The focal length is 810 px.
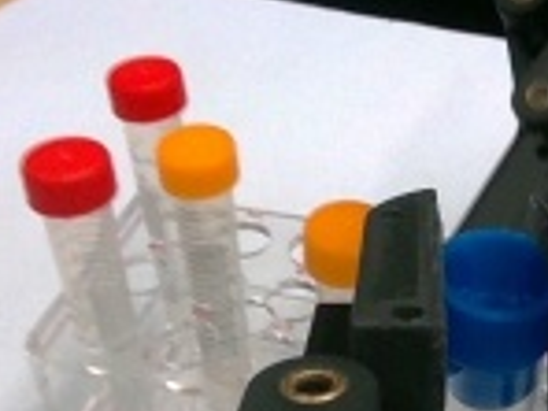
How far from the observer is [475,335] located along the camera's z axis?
87mm

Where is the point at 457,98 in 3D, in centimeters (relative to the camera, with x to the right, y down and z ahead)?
(10.9, -6.4, 46.8)

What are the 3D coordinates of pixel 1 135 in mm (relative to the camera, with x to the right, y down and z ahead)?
(-140, -37, 458)

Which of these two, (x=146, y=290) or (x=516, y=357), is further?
(x=146, y=290)

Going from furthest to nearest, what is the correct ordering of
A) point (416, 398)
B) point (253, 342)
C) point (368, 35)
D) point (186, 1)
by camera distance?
point (186, 1) > point (368, 35) > point (253, 342) > point (416, 398)

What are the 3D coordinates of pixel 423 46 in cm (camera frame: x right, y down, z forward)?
(9.9, -10.4, 52.2)

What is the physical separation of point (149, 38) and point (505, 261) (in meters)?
0.477

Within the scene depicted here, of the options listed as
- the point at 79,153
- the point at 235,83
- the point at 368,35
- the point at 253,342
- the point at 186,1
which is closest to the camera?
the point at 79,153

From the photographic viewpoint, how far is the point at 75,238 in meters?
0.212

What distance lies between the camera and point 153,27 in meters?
0.557

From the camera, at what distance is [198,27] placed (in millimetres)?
556

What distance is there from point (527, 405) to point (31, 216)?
1.107ft

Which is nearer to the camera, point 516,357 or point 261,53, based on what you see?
point 516,357

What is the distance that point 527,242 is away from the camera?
9.5 centimetres

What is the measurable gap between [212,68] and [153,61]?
0.269 meters

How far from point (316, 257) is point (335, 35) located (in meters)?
0.377

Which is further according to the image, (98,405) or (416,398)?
(98,405)

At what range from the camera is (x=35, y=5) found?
590 mm

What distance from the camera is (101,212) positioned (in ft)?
0.689

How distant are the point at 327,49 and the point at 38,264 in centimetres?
24.0

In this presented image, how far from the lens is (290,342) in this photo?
23.3cm

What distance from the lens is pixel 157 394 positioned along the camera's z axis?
231 mm

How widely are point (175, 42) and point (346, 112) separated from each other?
0.457 feet
